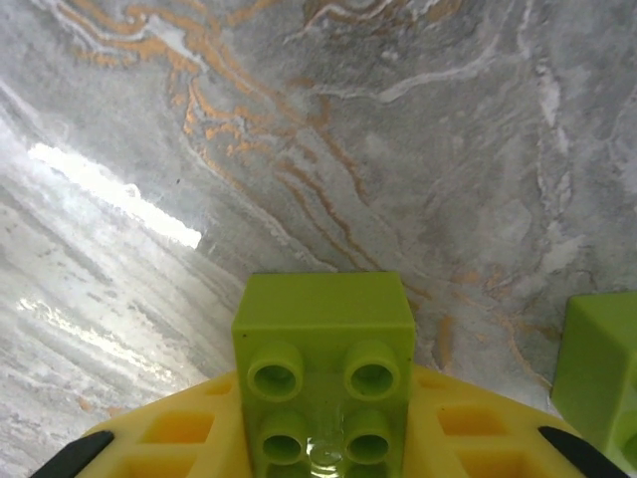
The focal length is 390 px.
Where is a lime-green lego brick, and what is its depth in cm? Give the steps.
Position in the image: (323, 341)
Endpoints: (238, 375), (410, 375)
Size in pixels = 410 - 238 = 172 px
Real size ≈ 3.1 cm
Depth = focal length · real size / size in pixels = 390 · 3.1 / 172 = 7.0 cm
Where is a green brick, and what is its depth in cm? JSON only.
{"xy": [593, 395], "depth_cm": 7.9}
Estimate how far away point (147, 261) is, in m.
0.082
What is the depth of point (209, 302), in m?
0.086
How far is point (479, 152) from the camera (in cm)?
7.2
